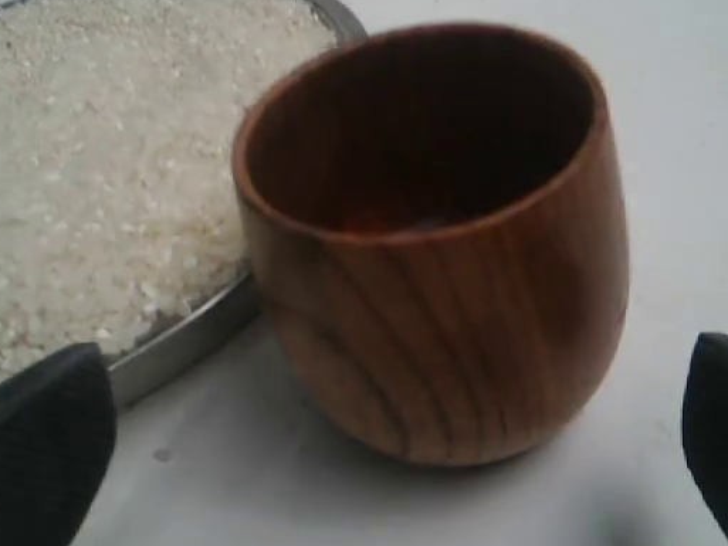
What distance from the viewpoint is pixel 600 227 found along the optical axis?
0.12 metres

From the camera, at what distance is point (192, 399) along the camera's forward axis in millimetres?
188

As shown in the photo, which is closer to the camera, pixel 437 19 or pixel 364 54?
pixel 364 54

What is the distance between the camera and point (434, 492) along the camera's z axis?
0.521 feet

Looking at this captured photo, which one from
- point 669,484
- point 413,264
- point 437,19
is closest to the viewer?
point 413,264

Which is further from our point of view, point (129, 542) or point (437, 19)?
point (437, 19)

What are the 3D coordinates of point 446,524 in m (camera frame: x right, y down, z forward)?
(0.018, 0.054, 0.153)

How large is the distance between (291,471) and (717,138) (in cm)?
16.9

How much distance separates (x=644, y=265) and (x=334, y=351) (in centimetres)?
10.6

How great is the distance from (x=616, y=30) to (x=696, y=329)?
0.501 feet

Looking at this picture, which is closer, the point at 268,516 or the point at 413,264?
the point at 413,264

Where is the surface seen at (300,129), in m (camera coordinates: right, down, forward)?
(-0.014, -0.031, 0.152)

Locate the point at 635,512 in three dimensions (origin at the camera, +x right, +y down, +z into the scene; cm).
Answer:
(5.7, 5.0, 14.8)

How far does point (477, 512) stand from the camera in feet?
0.51

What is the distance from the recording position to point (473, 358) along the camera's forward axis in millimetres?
124

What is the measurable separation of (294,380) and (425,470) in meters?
0.04

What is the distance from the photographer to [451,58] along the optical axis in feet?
0.50

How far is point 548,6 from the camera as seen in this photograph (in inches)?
11.78

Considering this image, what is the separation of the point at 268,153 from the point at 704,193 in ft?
0.45

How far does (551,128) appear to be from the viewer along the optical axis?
0.15 m

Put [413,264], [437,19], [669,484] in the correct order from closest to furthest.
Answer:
[413,264] < [669,484] < [437,19]

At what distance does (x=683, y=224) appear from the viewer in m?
0.20

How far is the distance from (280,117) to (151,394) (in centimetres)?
8.8
